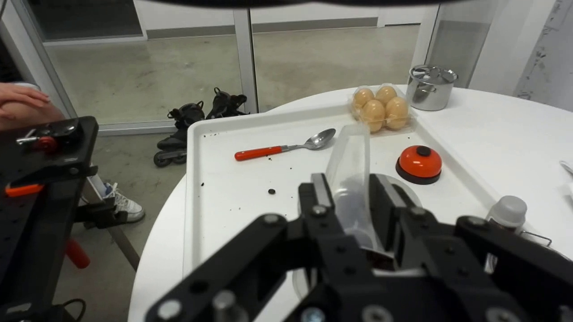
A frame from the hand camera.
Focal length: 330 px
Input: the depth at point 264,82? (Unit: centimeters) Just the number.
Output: 234.2
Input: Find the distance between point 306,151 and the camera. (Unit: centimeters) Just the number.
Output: 61.1
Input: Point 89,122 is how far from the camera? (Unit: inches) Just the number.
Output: 21.4
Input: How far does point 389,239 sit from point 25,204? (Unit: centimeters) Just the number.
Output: 45.3
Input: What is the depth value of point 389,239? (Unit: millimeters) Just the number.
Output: 136
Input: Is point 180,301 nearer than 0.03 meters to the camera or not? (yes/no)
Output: no
